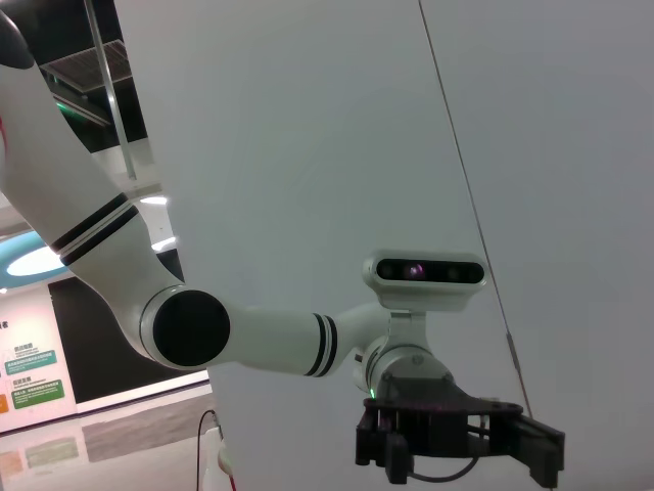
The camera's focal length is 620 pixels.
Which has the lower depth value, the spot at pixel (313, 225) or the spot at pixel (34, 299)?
the spot at pixel (313, 225)
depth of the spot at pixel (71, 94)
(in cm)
~446.8 cm
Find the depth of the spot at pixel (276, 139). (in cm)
~80.8 cm
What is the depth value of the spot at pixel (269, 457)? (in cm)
~80.7 cm
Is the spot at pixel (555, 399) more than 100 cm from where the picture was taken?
no
